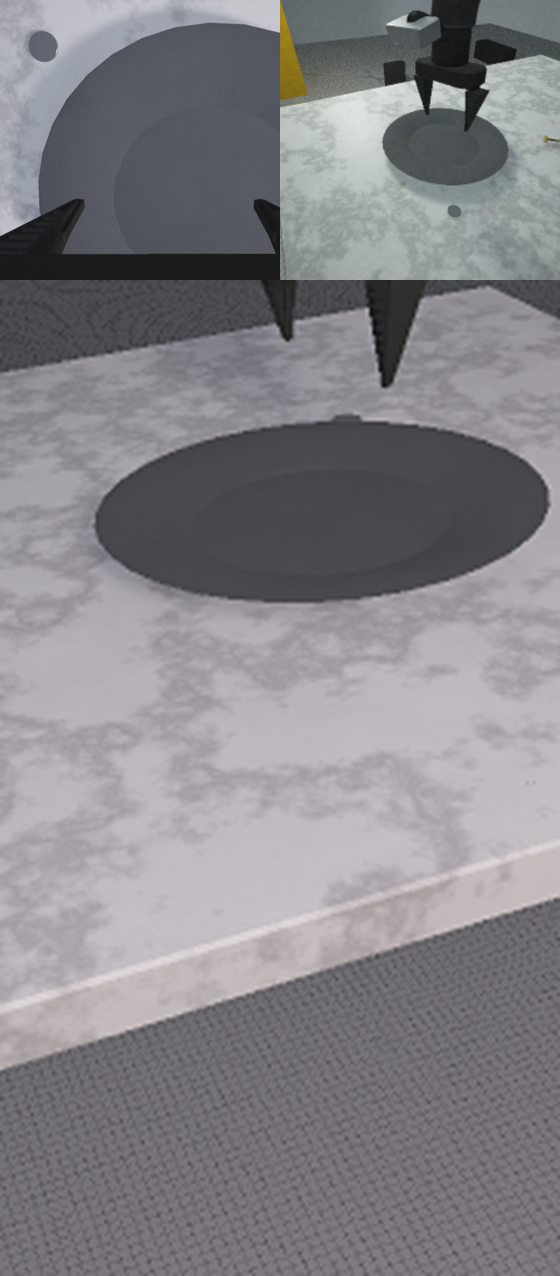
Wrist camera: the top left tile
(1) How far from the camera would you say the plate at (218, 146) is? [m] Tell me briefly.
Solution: About 0.23 m from the camera.
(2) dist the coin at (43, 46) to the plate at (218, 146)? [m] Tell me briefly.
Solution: Straight line: 0.15 m.
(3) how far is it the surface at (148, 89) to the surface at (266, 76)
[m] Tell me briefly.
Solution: Around 0.08 m, point to point.
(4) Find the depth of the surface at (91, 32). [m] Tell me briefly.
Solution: About 0.23 m from the camera.
